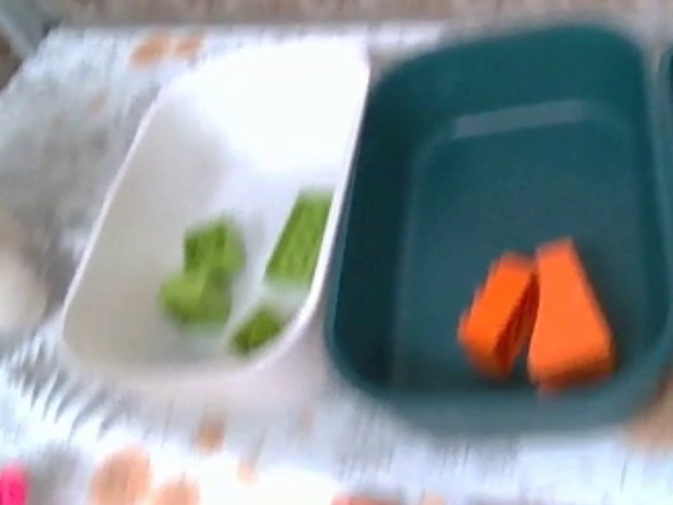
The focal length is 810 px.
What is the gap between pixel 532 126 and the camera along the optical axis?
500mm

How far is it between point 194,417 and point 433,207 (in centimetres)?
18.9

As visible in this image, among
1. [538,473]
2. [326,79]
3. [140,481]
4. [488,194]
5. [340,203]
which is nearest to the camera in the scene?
[538,473]

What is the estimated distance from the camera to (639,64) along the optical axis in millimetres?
426

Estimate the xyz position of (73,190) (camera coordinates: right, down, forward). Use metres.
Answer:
(-0.204, -0.048, 0.641)

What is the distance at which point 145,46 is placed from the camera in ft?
2.40

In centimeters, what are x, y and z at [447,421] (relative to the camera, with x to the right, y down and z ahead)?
(5.1, 7.6, 35.9)

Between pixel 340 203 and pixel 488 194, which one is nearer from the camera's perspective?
pixel 340 203

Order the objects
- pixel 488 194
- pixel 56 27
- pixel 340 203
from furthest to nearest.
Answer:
pixel 56 27, pixel 488 194, pixel 340 203

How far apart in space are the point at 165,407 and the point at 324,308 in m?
0.14

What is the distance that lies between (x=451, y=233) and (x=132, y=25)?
18.84 inches

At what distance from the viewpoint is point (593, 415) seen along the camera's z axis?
1.139 ft

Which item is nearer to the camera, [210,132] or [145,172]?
[145,172]

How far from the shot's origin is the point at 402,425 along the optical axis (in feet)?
1.36

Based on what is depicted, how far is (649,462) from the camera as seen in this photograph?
0.36 meters

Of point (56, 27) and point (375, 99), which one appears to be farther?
point (56, 27)

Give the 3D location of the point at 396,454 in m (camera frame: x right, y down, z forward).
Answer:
(0.031, 0.103, 0.406)

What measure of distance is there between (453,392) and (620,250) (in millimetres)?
119

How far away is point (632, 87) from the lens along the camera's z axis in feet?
1.46

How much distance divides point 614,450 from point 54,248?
0.42 meters

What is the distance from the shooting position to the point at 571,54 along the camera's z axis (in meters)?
0.47

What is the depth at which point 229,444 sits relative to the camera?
446 mm

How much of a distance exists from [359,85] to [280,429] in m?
0.21
